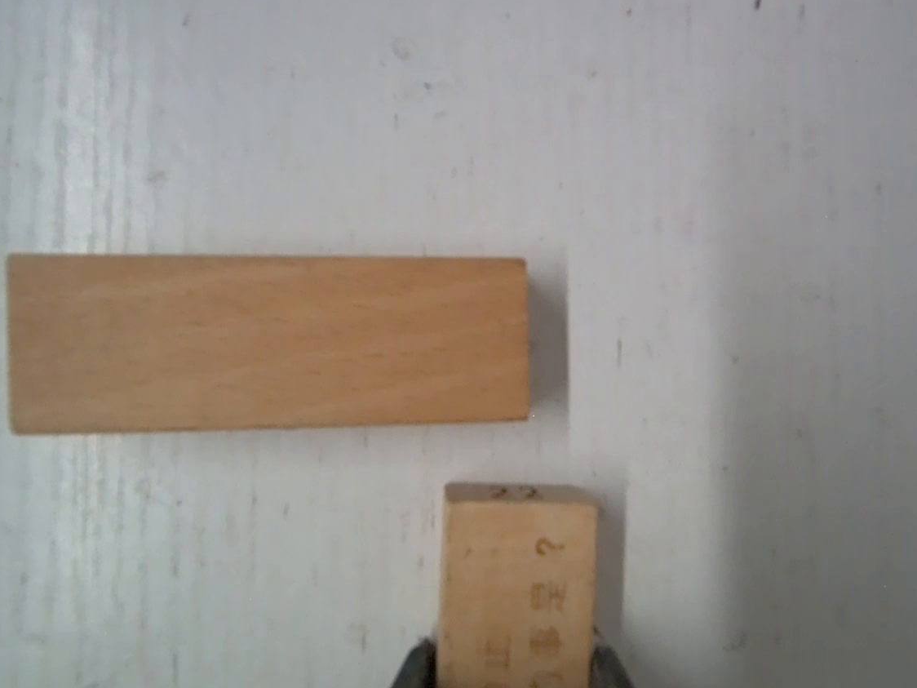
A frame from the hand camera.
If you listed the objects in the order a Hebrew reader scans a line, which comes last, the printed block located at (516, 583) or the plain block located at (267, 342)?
the plain block
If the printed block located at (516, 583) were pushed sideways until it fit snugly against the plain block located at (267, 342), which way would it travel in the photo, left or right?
left
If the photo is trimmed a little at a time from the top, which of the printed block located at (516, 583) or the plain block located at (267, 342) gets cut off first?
the plain block
